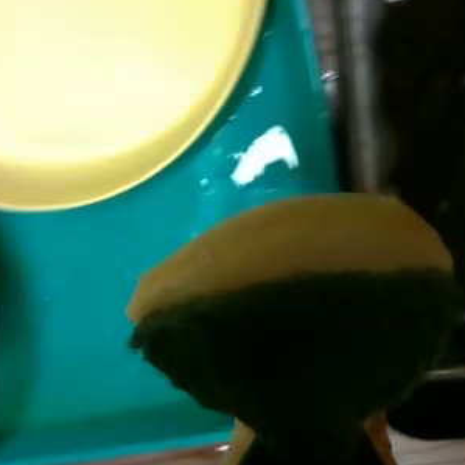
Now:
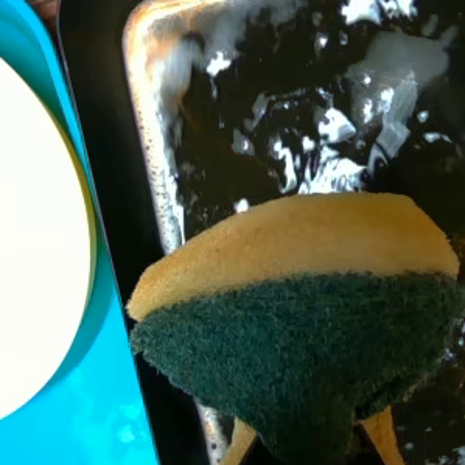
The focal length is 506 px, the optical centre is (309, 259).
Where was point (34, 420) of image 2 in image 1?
[143, 214]
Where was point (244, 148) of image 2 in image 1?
out of view
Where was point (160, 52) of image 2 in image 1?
out of view
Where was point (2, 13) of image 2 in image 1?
out of view
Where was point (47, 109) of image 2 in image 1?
out of view
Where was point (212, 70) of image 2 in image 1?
out of view
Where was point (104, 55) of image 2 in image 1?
out of view
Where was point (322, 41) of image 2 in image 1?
out of view
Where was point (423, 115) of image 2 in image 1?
out of view
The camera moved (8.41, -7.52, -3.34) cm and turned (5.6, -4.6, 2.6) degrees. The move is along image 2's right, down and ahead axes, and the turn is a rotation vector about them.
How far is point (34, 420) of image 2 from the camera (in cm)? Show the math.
Match in image 1: (143, 214)
Lens distortion: small
Without the rotation = (143, 214) rotated by (-5.6, 4.6, -2.6) degrees = (187, 271)
Parallax in x = 187 - 34 = 153 px
Pixels from centre = 187 - 309 = -122 px
Depth = (focal length · move right - pixels from centre · move ahead) / parallax = (506 · 8.41 - (-122) · (-3.34)) / 153 = (4255.46 - 407.48) / 153 = 3847.98 / 153 = 25.2 cm
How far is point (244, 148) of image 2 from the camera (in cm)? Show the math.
Match in image 1: out of view, so can't triangulate
Estimated depth ≈ 20.7 cm
